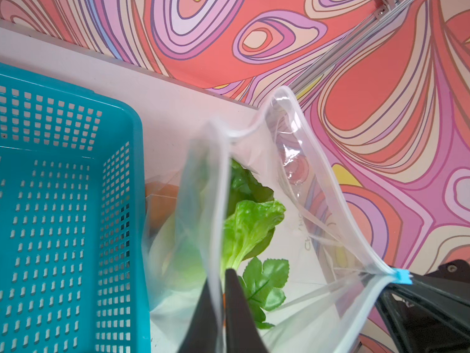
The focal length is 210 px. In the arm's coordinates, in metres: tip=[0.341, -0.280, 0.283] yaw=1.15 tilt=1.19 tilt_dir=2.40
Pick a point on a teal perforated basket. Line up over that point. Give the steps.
Teal perforated basket: pixel (34, 178)
Going straight down, the gripper lands at: (88, 308)
Error right in the picture ≈ -0.111 m
Error up in the picture ≈ 0.138 m
Picture right, in the arm's axes = (cos(yaw), sin(yaw)) = (cos(1.15), sin(1.15)) = (0.408, 0.913)
Picture up, in the arm's axes = (-sin(yaw), cos(yaw)) = (-0.913, 0.408)
Move = error right × picture right + error up × picture up = -0.111 × (0.408, 0.913) + 0.138 × (-0.913, 0.408) = (-0.171, -0.045) m
New position = tip + move = (0.341, -0.280) + (-0.171, -0.045) = (0.170, -0.325) m
Distance to move = √((-0.171)² + (-0.045)²) = 0.177 m
Lined up already (within 0.02 m)? 0.177 ≥ 0.02, so no
